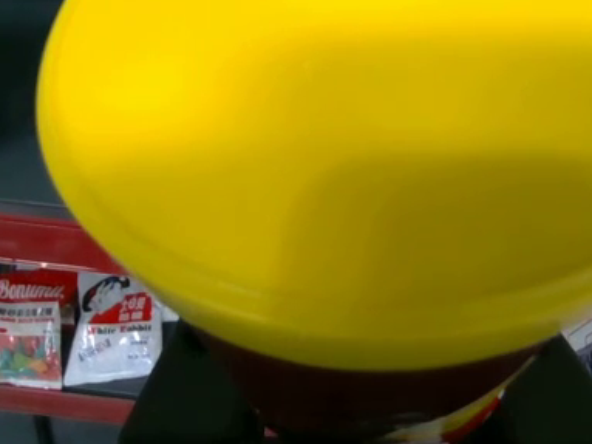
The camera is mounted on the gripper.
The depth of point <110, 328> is 712 mm.
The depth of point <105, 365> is 698 mm.
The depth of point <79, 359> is 702 mm.
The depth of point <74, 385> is 698 mm.
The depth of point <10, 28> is 511 mm.
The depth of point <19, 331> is 717 mm.
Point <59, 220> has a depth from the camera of 358 mm.
